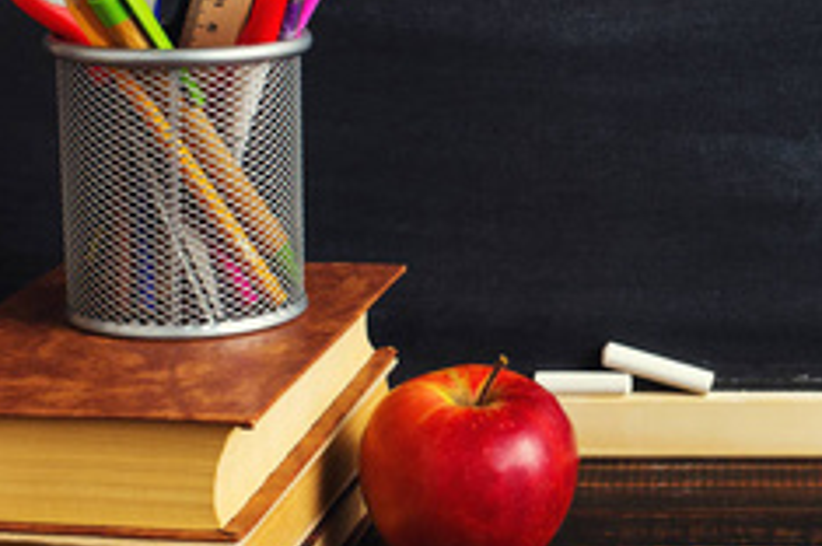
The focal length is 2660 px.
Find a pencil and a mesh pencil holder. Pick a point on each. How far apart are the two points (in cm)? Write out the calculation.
Pencil: at (204, 155), depth ~ 93.4 cm
Mesh pencil holder: at (183, 187), depth ~ 93.3 cm
Gap across the image ~ 1.3 cm
Depth gap = 93.4 - 93.3 = 0.1 cm
Distance = sqrt(gap across the image**2 + depth gap**2) = sqrt(1.3**2 + 0.1**2) = 1.3 cm
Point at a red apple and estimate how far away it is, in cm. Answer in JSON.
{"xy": [466, 470], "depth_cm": 93.2}
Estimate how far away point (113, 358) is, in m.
0.917
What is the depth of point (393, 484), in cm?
93.9
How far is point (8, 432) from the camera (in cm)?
87.0
